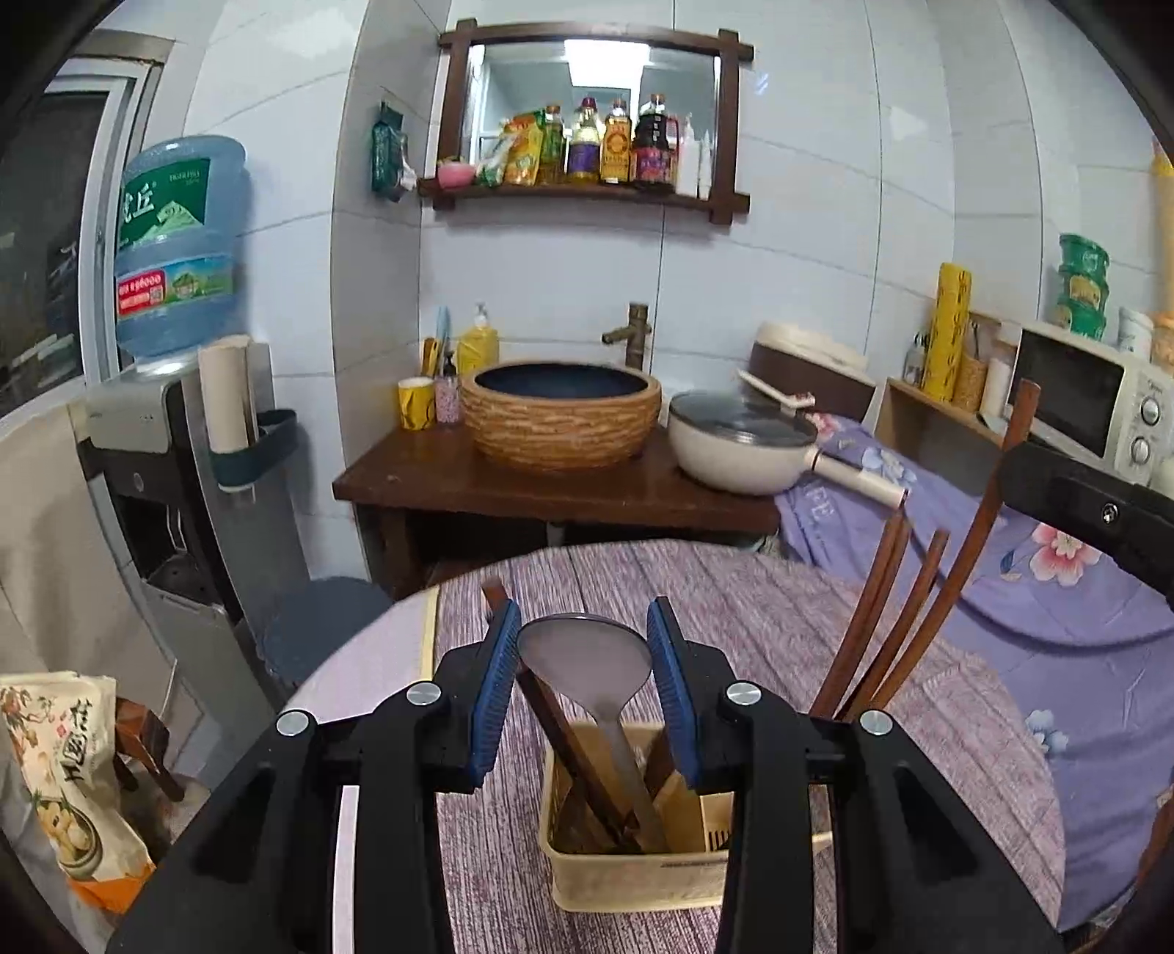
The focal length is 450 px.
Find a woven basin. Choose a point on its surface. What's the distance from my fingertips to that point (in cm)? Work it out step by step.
Where the fingertips would meet: at (585, 611), depth ≈ 13.1 cm
Woven basin: at (536, 415), depth ≈ 69.6 cm
Forward = object depth − fingertip depth = 69.6 − 13.1 = 56.5 cm
Right of the fingertips ≈ -7.9 cm
Down from the fingertips ≈ -15.7 cm
Total distance = √(forward² + right² + down²) = √(56.5² + (-7.9)² + (-15.7)²) = 59.2 cm
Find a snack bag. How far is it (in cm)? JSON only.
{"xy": [527, 127], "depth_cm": 75.0}
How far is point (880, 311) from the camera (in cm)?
96.9
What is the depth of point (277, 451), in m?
0.63
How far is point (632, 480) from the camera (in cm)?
79.5
